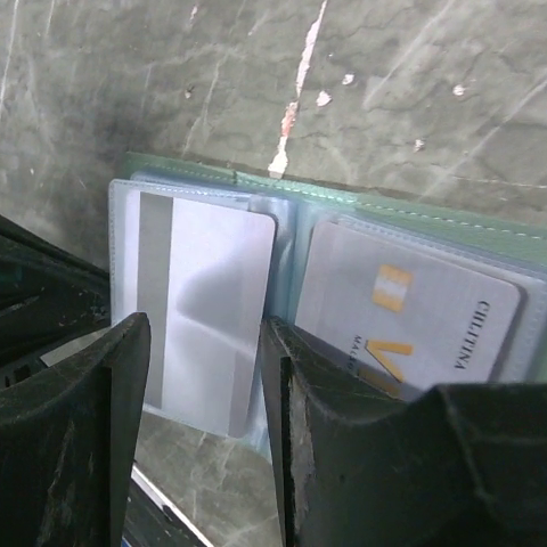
With the gripper as reference, the pale VIP card seen at <419, 321> sits to the right.
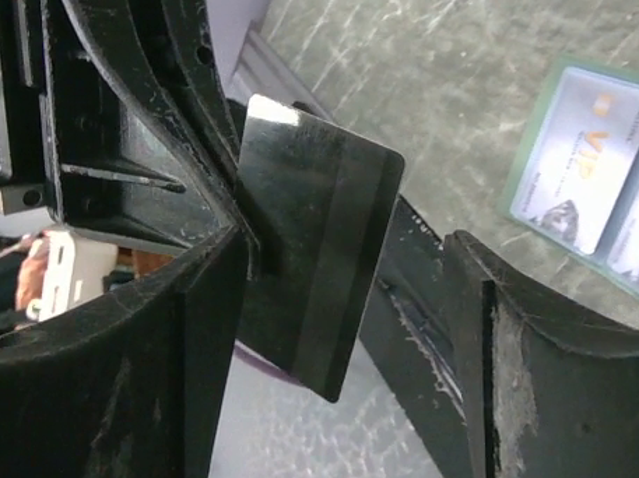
With the gripper as reference, the pale grey credit card seen at <599, 116> sits to the right.
